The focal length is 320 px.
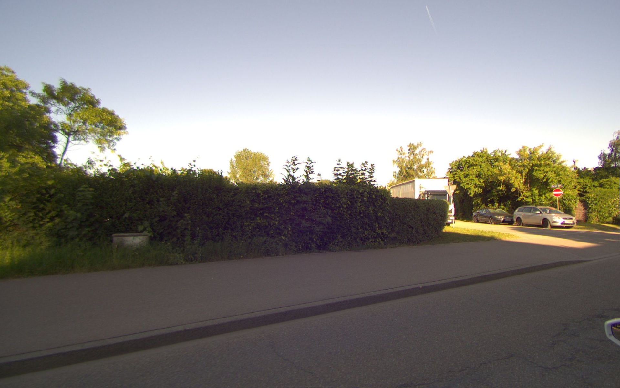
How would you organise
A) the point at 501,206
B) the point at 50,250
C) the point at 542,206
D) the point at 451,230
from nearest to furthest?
the point at 50,250
the point at 451,230
the point at 542,206
the point at 501,206

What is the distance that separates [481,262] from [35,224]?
35.8 feet

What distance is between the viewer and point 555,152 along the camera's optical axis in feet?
86.2

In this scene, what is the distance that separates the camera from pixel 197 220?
837cm

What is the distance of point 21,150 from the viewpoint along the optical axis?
24.2ft

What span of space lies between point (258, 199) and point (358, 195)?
11.0ft

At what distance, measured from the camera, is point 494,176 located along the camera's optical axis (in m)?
29.5

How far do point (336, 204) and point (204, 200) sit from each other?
3.93 metres

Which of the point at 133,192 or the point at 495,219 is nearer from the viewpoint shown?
the point at 133,192

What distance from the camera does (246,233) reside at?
8.81 metres

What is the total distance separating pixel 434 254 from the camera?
29.5 feet

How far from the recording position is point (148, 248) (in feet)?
24.9

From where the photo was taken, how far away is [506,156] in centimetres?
2948

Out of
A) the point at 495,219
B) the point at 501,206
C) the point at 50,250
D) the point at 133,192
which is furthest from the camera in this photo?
the point at 501,206

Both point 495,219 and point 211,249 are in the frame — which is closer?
point 211,249

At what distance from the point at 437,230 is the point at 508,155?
19.5 metres

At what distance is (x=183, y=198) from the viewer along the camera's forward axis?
27.4 ft

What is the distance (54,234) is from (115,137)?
382cm

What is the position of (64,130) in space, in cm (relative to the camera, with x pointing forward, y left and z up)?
(871, 679, 174)

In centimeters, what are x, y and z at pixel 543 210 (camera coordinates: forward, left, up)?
(2159, -1572, -93)

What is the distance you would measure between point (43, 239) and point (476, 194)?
34.6 m

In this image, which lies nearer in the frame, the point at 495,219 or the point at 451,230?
the point at 451,230

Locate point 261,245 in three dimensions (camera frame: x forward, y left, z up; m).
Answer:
(8.79, 1.42, -1.32)
